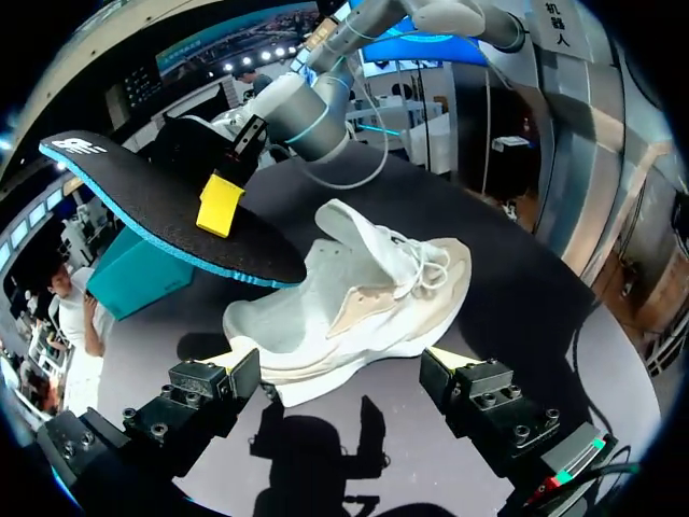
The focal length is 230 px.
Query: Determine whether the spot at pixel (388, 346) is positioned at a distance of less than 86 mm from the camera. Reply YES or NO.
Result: NO
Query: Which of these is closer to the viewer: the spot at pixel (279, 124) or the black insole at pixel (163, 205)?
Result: The black insole at pixel (163, 205)
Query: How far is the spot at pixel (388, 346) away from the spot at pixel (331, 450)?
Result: Roughly 124 mm
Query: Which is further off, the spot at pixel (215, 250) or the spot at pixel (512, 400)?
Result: The spot at pixel (215, 250)
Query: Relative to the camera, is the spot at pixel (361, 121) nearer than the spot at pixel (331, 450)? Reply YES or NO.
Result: NO
